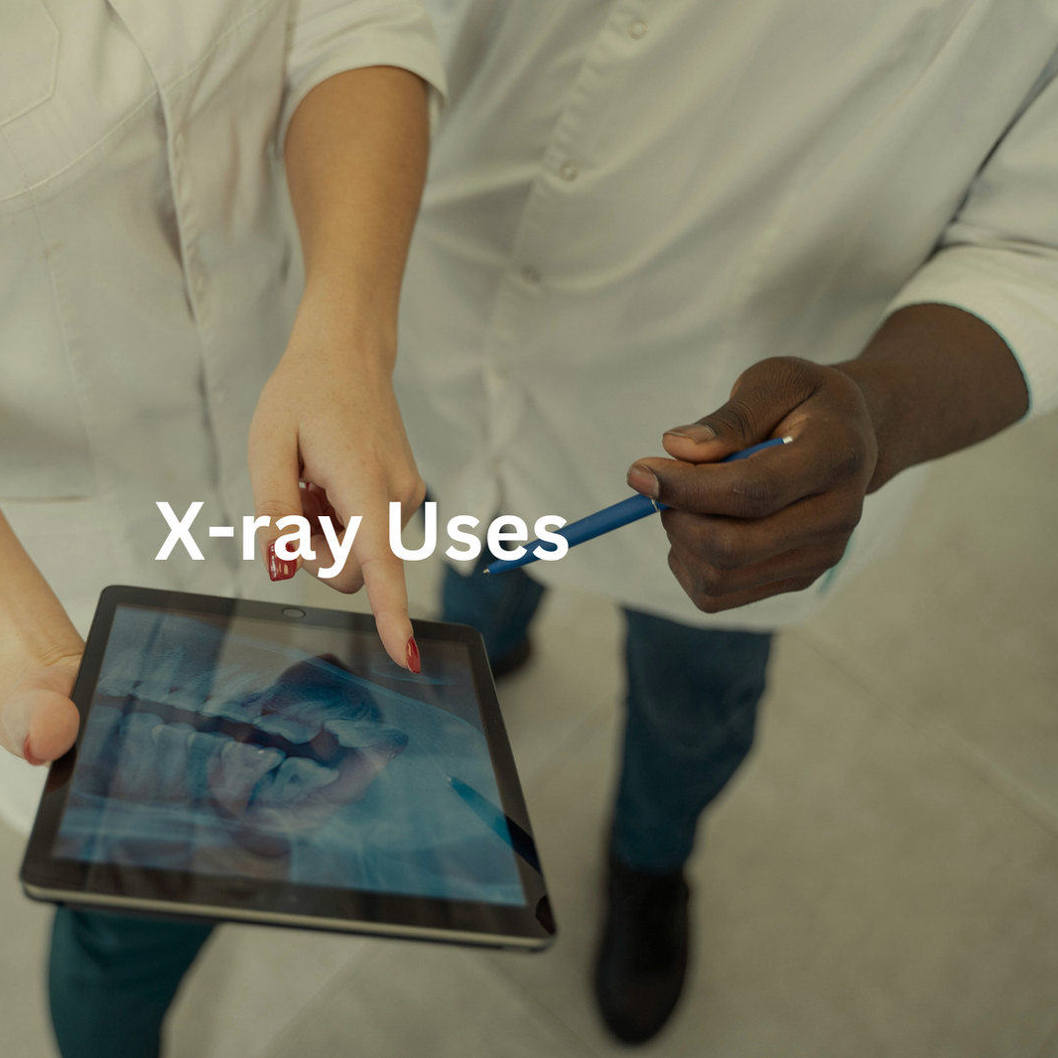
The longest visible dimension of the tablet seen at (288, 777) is 21.9 cm.
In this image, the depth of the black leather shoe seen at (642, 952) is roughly 111.9 cm.
